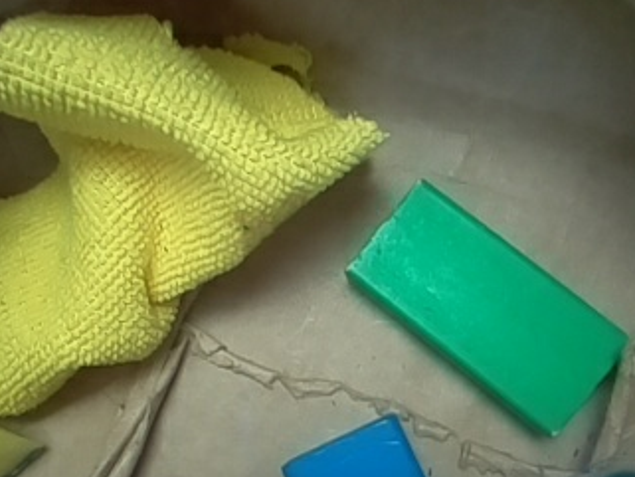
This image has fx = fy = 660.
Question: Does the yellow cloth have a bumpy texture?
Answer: Yes, it does.

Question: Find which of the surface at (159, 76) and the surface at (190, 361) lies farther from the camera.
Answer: surface at (190, 361)

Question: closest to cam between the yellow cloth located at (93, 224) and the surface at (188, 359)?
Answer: yellow cloth located at (93, 224)

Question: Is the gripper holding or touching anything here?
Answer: Nothing can be seen held or touched by a gripper in this view.

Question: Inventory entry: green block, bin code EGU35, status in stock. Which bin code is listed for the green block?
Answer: The bin code listed for the green block is EGU35.

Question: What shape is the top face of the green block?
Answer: A rectangle.

